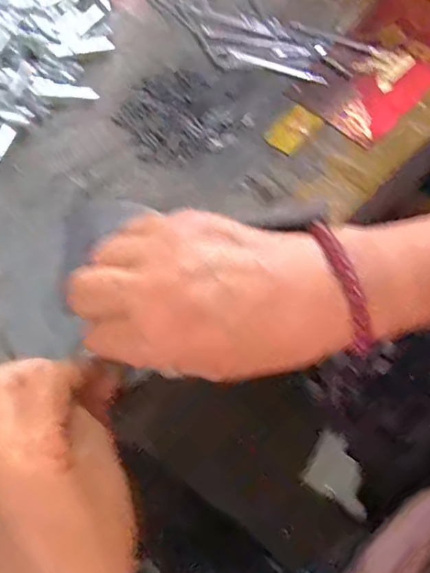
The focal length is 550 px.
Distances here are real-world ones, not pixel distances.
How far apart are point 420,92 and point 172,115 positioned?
198 millimetres

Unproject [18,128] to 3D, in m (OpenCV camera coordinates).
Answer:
(-0.153, -0.124, 0.416)

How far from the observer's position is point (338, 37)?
0.44 metres

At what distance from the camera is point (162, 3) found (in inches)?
18.47

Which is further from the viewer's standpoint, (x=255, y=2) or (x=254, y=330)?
(x=255, y=2)

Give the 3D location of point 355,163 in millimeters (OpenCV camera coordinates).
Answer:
(104, -93, 399)

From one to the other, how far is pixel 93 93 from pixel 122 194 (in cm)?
10.5

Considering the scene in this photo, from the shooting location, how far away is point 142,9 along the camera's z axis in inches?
18.47

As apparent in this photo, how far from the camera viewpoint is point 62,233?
0.38 meters

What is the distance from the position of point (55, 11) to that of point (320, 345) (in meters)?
0.37

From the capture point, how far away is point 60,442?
278mm

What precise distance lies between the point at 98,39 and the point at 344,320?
334 mm

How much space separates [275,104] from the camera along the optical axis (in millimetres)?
424

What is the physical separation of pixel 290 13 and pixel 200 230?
29.3cm

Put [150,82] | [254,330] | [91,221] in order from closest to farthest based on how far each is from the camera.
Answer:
1. [254,330]
2. [91,221]
3. [150,82]

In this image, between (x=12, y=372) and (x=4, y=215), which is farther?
(x=4, y=215)

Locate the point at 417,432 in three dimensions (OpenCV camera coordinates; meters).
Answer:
(0.167, 0.117, 0.473)

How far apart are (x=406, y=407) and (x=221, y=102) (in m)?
0.29

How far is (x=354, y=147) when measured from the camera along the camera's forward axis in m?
0.41

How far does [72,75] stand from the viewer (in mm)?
433

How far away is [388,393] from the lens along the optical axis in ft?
1.57

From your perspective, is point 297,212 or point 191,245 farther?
point 297,212

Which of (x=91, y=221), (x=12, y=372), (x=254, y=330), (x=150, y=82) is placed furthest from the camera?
(x=150, y=82)
